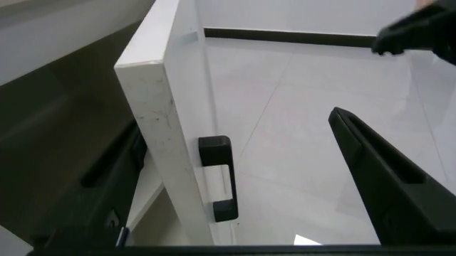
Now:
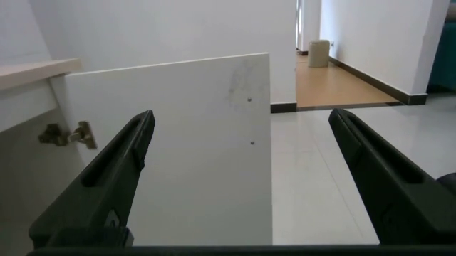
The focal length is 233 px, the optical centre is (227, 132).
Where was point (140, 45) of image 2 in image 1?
out of view
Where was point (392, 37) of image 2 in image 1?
out of view
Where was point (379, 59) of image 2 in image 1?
out of view
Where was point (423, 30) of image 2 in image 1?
out of view
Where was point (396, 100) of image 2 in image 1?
out of view
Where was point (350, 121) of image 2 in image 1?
on the gripper
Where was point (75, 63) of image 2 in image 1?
out of view
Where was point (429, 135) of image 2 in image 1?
out of view
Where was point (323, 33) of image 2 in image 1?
out of view
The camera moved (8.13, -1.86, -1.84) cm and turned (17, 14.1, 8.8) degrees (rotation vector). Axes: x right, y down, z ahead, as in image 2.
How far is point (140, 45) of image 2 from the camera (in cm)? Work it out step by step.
In image 1: out of view, so can't triangulate
Depth by eye: about 174.3 cm
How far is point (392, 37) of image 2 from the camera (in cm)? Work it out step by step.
In image 1: out of view, so can't triangulate
Depth by eye: about 217.7 cm
